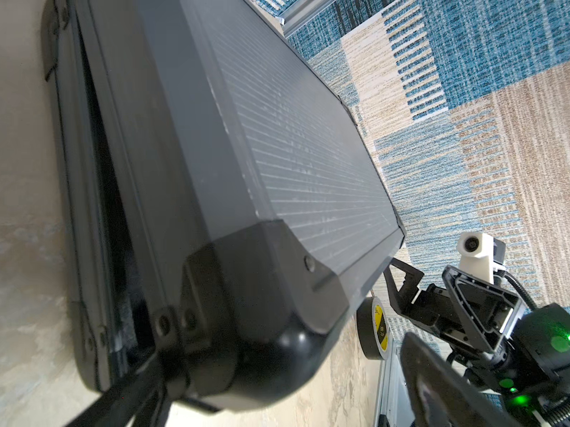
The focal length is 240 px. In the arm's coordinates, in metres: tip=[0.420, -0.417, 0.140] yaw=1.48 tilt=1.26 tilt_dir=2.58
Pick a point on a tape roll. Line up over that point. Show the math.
Tape roll: at (373, 330)
Spot straight below the gripper: (141, 350)
Error right in the image: about 0.390 m
Error up in the image: about 0.041 m
Image right, in the arm's axes = (cos(yaw), sin(yaw)) = (cos(1.48), sin(1.48)) = (0.091, 0.996)
Image up, in the arm's axes = (-sin(yaw), cos(yaw)) = (-0.996, 0.091)
Move = error right * image right + error up * image up = 0.390 * (0.091, 0.996) + 0.041 * (-0.996, 0.091) = (-0.005, 0.392) m
Goal = tip + move = (0.420, -0.417) + (-0.005, 0.392) = (0.415, -0.025) m
Distance to move = sqrt((-0.005)^2 + 0.392^2) = 0.392 m
Lined up before the move (within 0.02 m)? 0.392 >= 0.02, so no
